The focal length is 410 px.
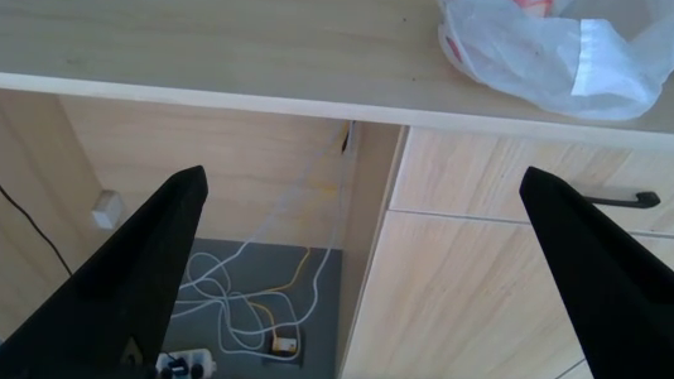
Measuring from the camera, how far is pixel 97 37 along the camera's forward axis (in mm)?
445

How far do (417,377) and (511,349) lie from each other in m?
0.230

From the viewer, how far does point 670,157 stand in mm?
426

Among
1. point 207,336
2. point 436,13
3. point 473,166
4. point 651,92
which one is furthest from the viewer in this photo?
point 207,336

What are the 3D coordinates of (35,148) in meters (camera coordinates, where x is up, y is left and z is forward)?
(0.090, 0.664, 0.914)

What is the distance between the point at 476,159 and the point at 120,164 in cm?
98.7

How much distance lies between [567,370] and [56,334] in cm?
100.4

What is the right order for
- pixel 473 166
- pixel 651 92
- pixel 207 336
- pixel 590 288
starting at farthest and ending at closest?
1. pixel 207 336
2. pixel 473 166
3. pixel 651 92
4. pixel 590 288

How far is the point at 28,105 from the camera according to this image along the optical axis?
0.874m

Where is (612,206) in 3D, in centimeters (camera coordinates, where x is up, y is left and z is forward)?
(-2.0, -32.4, 48.3)

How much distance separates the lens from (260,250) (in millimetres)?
1342

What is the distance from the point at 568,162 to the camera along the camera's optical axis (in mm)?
437

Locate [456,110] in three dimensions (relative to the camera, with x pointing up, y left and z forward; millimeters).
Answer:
(75, -116, 401)

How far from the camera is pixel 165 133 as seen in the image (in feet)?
3.365

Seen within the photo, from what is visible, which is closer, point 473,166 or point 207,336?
point 473,166

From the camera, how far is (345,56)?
0.451 m

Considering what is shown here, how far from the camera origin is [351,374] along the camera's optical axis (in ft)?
3.004

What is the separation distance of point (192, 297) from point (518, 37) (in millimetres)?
1190

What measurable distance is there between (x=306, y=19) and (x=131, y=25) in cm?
19.7

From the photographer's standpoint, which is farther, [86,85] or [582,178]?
[582,178]

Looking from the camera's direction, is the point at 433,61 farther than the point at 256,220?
No

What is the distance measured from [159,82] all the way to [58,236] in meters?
0.878

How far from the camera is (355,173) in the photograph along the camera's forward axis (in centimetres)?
101.8
